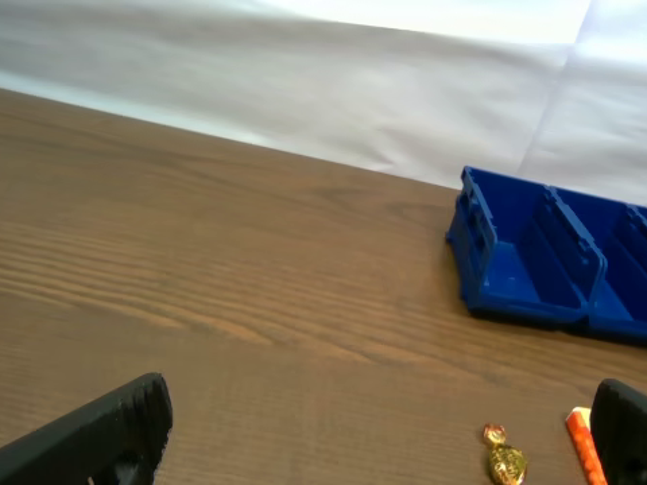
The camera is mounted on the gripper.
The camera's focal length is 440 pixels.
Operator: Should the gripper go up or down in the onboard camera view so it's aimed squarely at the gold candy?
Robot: down
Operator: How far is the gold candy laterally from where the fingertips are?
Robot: right: 2.9 in
